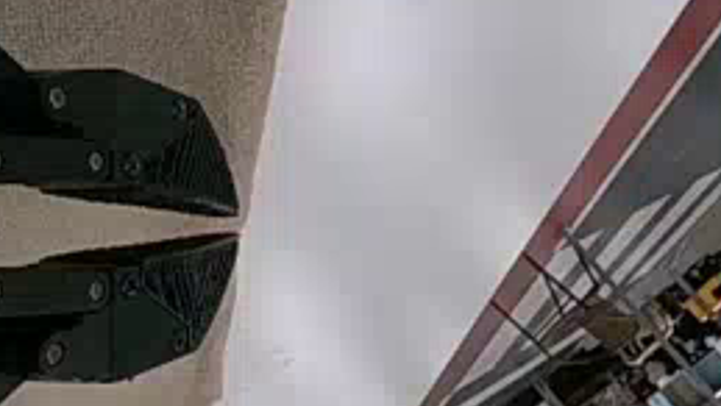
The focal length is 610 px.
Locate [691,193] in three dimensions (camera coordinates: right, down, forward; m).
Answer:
(3.002, -0.093, 5.127)

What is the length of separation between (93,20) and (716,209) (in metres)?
7.62

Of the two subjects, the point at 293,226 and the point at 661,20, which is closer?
the point at 293,226

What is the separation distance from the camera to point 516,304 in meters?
4.37

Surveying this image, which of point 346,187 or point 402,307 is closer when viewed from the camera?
point 346,187

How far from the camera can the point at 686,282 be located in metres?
8.49

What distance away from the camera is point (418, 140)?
0.38m

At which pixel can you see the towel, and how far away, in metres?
(101,20), 0.204 metres

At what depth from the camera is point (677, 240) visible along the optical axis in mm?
6665

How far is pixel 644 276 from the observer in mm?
7197

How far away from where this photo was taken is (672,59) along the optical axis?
2663 mm

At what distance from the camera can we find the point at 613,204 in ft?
12.92

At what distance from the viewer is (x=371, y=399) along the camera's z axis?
0.77 meters

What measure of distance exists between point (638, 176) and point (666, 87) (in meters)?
1.03

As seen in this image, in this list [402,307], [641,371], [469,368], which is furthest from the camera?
[641,371]

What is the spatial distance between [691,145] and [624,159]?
100.1 centimetres

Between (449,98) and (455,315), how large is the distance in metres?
0.40

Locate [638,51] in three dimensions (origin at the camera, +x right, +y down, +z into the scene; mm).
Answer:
(215, -118, 446)
